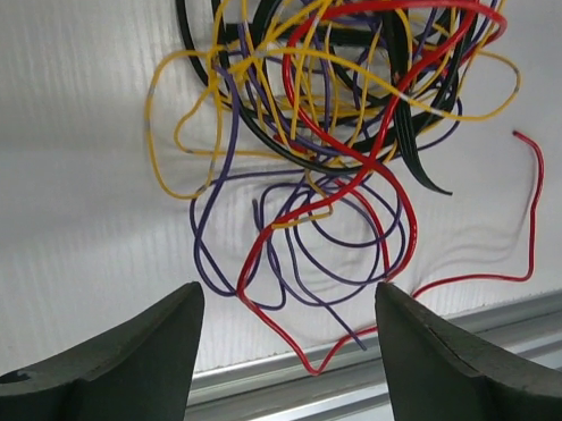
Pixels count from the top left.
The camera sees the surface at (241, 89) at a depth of 16.8 cm.
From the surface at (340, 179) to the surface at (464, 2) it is 9.8 cm.
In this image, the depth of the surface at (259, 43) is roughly 14.9 cm.
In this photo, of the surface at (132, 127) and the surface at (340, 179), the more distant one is the surface at (340, 179).
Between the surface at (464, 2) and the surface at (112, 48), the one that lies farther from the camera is the surface at (112, 48).
